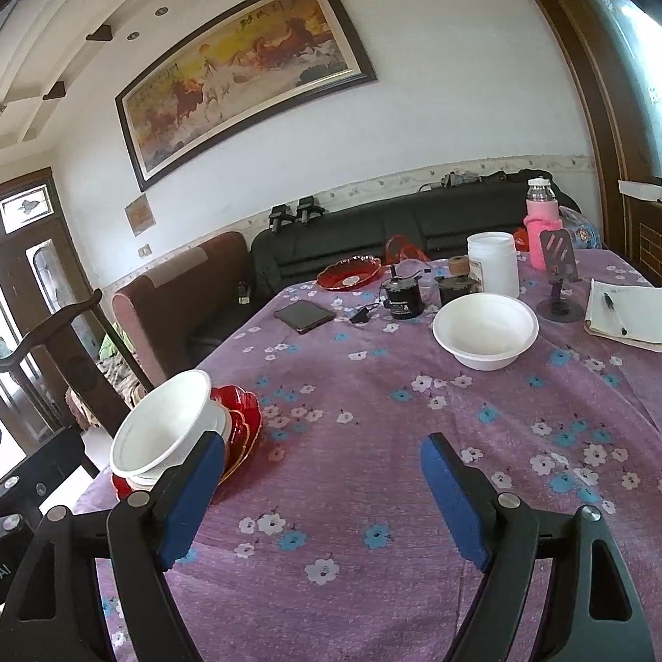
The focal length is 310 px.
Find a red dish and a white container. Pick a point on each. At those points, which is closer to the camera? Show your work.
Red dish: pixel (348, 274), depth ≈ 78.2 cm
White container: pixel (492, 251), depth ≈ 41.7 cm
Comparison: 41.7 < 78.2
Closer: white container
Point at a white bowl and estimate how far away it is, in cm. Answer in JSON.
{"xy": [486, 329], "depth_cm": 37.3}
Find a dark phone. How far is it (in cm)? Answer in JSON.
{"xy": [302, 315], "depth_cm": 64.6}
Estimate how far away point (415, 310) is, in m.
0.51
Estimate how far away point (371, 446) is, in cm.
30.2
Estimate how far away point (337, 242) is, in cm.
158.7
